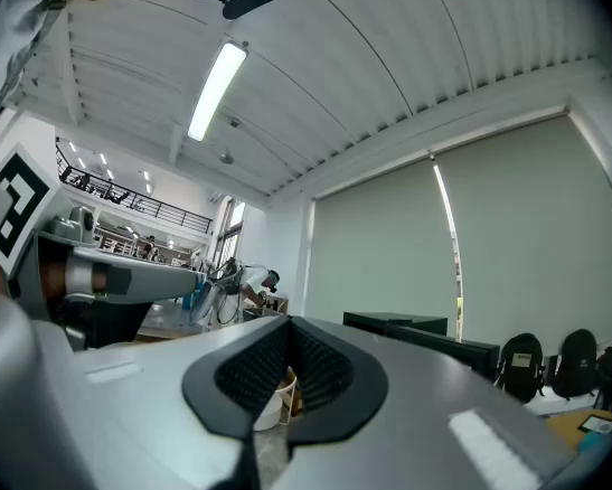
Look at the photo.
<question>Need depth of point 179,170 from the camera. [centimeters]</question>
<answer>214.5</answer>
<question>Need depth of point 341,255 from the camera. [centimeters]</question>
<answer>205.6</answer>
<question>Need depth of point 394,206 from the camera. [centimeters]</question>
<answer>169.9</answer>
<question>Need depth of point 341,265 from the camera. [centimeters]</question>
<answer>201.7</answer>
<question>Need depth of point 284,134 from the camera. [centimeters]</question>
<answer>182.0</answer>
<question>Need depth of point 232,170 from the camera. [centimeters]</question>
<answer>252.5</answer>
